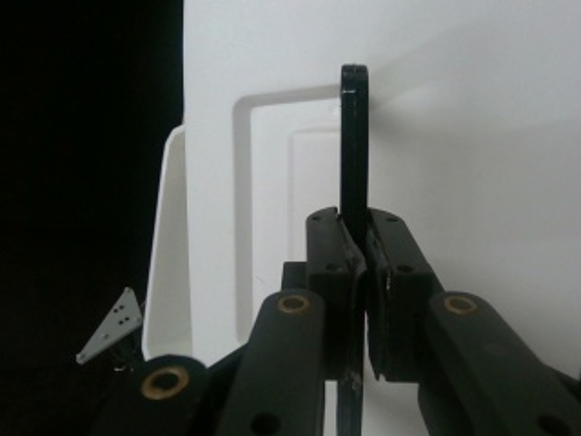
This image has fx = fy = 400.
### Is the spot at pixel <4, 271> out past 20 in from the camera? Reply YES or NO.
YES.

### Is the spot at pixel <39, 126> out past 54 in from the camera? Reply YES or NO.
NO.

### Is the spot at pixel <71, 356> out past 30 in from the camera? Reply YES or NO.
YES.

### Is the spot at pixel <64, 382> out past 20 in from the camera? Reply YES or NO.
YES.

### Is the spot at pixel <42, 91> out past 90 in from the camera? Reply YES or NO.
NO.

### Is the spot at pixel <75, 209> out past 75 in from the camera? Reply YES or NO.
NO.

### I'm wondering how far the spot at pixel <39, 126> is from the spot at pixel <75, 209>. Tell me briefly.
Roughly 9.5 in in a straight line.

